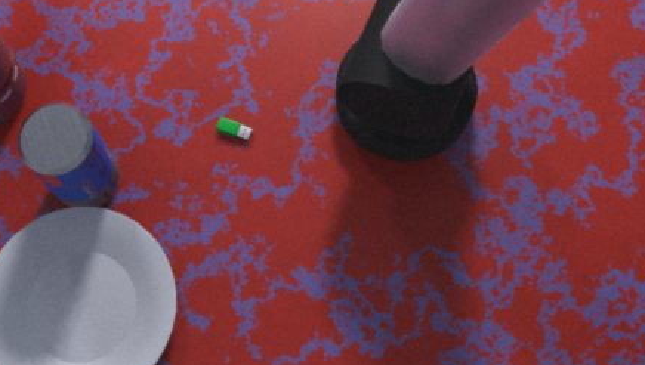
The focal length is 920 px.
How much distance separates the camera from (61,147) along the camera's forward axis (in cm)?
75.2

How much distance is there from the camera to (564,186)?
2.869 ft

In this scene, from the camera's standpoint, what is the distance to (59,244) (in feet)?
2.769

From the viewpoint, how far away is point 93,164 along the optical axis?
779mm

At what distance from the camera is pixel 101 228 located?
844 mm

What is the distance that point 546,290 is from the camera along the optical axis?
2.779ft

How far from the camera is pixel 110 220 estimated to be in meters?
0.843

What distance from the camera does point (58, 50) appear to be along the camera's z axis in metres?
0.911

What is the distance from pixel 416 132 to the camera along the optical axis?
0.814 m
